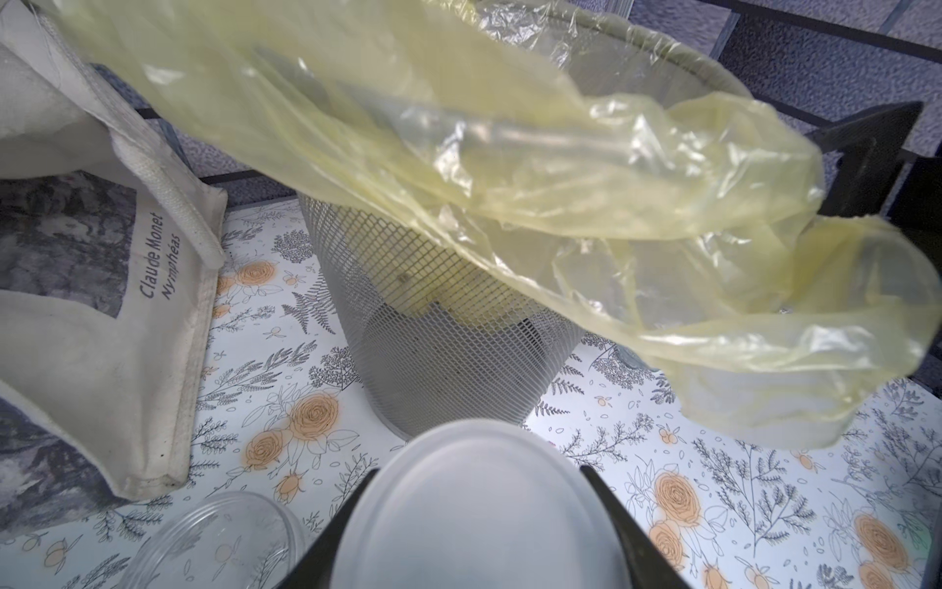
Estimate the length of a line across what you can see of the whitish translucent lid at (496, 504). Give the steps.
True size ≈ 5.5 cm
Edges: (357, 504), (602, 504)
Size in the image = 602 - 357 = 245 px
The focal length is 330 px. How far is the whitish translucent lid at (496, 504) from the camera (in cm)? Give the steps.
Depth = focal length × true size / size in the image = 330 × 5.5 / 245 = 7.4 cm
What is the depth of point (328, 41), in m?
0.077
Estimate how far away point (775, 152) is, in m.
0.088
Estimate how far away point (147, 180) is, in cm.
19.7
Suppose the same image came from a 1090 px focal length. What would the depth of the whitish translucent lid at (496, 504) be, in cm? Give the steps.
Depth = focal length × true size / size in the image = 1090 × 5.5 / 245 = 24.5 cm
